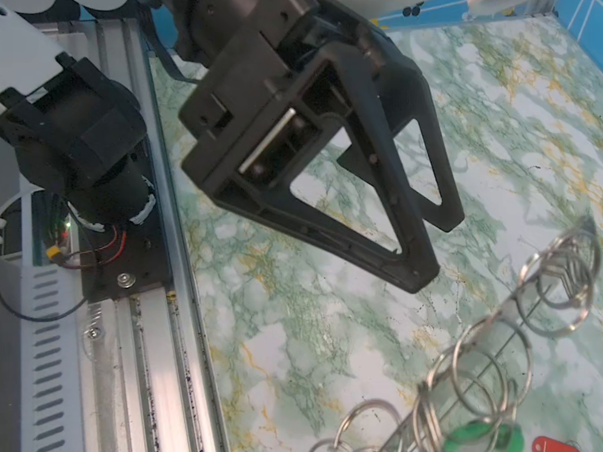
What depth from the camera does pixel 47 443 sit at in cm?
39.9

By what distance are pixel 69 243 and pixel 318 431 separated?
30.2cm

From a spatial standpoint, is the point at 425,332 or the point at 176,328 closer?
the point at 425,332

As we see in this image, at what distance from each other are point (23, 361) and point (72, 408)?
61 millimetres

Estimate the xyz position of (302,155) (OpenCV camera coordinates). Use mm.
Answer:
(2, -23, 150)

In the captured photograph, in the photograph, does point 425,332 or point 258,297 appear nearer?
point 425,332

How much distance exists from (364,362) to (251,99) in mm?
304

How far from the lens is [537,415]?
344mm

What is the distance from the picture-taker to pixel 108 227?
0.496 metres

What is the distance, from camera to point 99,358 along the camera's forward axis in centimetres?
43.3

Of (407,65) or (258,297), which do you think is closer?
(407,65)

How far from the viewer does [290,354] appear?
41.2 cm

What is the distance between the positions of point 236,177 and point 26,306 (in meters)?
0.388

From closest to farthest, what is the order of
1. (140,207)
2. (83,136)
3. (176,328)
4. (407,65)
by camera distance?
(407,65) → (83,136) → (176,328) → (140,207)

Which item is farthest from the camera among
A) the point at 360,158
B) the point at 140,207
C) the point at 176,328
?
the point at 140,207

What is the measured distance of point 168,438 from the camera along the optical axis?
0.388 m

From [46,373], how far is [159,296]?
0.096 metres

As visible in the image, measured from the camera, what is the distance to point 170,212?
0.514 m

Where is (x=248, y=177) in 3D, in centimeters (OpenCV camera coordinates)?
(-1.6, -1.5, 15.4)

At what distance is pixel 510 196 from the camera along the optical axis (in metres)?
0.491

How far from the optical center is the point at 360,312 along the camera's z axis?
427 millimetres

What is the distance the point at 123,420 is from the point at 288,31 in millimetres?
358

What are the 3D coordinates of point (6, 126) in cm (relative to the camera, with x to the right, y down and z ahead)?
(-20.3, -6.6, 39.8)
